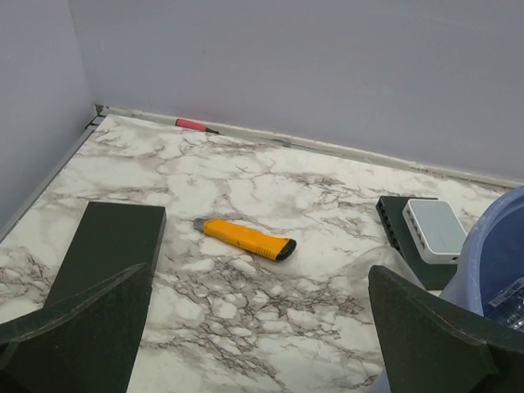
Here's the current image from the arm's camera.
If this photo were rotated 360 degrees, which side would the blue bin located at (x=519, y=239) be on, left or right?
right
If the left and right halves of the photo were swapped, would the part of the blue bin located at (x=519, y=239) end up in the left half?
yes
